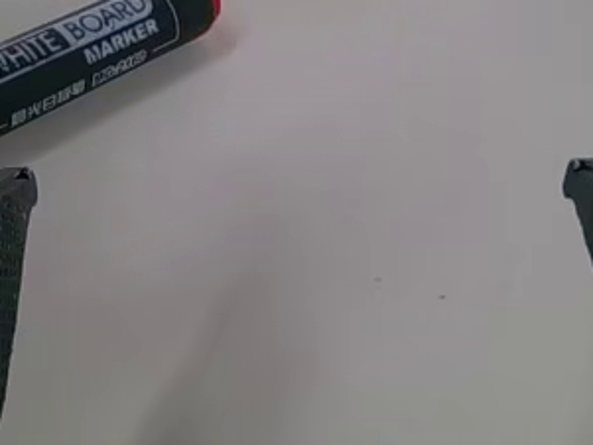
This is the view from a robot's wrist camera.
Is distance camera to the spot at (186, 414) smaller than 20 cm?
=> Yes
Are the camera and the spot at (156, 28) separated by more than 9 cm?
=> Yes
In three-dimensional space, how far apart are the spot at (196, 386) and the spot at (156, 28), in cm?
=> That's roughly 9.1 cm.
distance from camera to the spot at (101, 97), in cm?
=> Around 18.7 cm.
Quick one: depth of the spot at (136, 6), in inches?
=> The camera is 7.4 in from the spot at (136, 6).
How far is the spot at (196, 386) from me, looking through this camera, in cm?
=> Roughly 14.7 cm.
